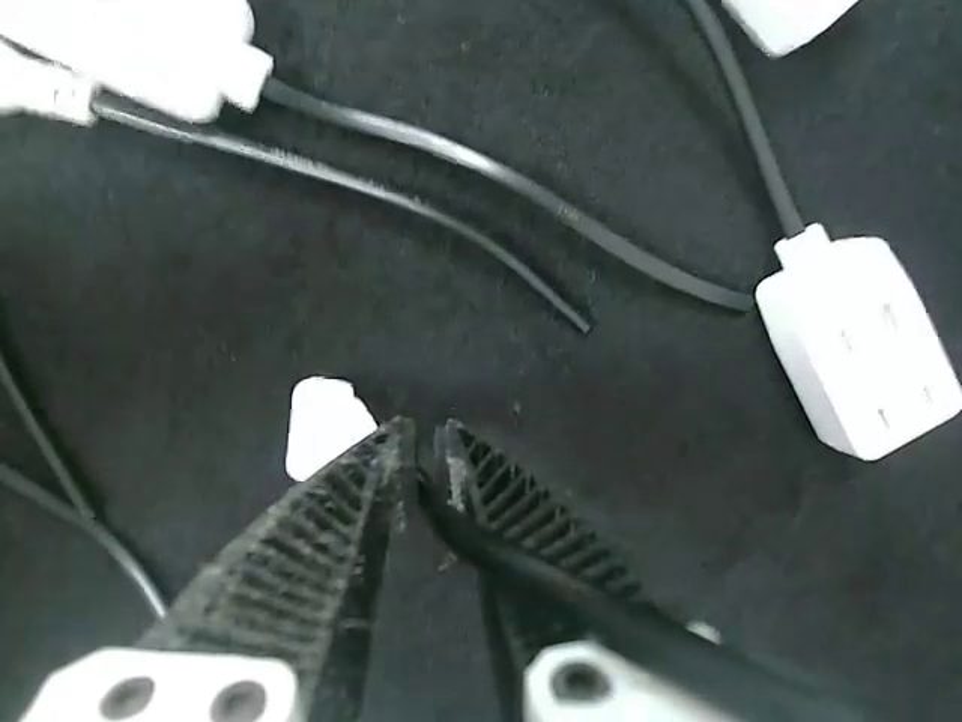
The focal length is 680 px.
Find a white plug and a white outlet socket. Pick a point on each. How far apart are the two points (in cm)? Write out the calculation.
White plug: at (323, 429), depth ≈ 16.8 cm
White outlet socket: at (865, 363), depth ≈ 16.1 cm
Offset in the image plane ≈ 13.1 cm
Depth offset = 16.8 - 16.1 = 0.7 cm
Total distance = sqrt(offset in the image plane^2 + depth offset^2) = sqrt(13.1^2 + 0.7^2) = 13.1 cm
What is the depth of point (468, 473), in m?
0.120
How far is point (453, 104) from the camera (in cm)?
15.9
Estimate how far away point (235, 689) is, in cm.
7.3
